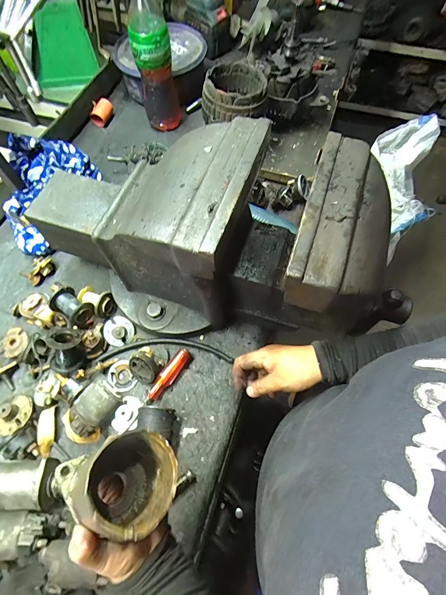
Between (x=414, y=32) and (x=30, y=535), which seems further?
(x=414, y=32)

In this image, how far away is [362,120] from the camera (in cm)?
197.8

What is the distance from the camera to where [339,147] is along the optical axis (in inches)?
13.47

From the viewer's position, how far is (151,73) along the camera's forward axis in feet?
2.18

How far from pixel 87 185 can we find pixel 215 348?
0.33 meters

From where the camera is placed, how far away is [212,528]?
0.81 metres

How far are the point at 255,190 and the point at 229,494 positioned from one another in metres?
0.75

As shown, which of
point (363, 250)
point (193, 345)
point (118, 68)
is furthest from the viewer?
point (118, 68)

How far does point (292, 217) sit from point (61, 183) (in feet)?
1.41

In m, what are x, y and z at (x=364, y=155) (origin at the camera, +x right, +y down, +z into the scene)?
(0.154, -0.155, 0.335)

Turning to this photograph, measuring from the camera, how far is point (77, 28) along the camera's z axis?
2.607ft

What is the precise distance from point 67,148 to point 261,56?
0.62 meters

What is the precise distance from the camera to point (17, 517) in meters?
0.39

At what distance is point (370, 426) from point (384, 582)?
0.09 m

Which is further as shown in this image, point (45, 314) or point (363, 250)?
point (45, 314)

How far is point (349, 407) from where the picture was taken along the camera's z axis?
0.822 feet

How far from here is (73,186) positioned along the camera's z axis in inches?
19.03

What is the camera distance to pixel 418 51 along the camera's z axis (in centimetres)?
142.9

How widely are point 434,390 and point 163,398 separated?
1.265 ft

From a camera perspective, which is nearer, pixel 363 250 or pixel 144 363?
pixel 363 250

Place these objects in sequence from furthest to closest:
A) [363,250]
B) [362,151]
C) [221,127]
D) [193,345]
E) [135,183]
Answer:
[193,345] > [135,183] > [221,127] > [362,151] > [363,250]

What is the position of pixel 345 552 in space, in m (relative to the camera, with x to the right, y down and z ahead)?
(0.070, 0.146, 0.176)

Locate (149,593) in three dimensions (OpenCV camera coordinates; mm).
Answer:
(-65, 262, 273)
